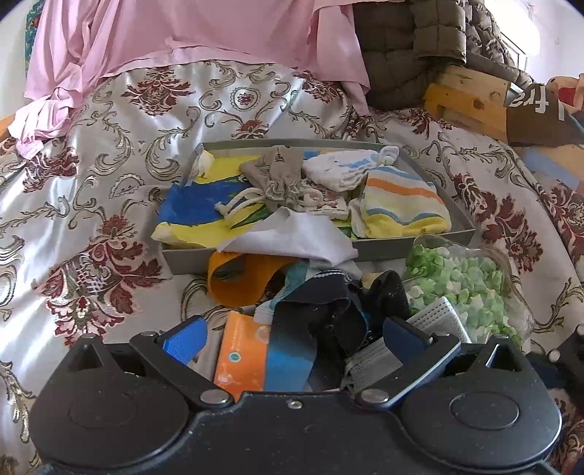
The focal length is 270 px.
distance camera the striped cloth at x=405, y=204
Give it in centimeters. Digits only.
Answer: 29.7
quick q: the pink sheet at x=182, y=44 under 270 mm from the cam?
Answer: No
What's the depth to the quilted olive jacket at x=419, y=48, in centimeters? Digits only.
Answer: 46.3
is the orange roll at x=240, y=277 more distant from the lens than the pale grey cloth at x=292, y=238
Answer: Yes
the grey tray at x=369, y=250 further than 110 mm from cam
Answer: Yes
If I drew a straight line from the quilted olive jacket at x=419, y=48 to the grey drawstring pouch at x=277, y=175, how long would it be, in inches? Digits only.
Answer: 20.7
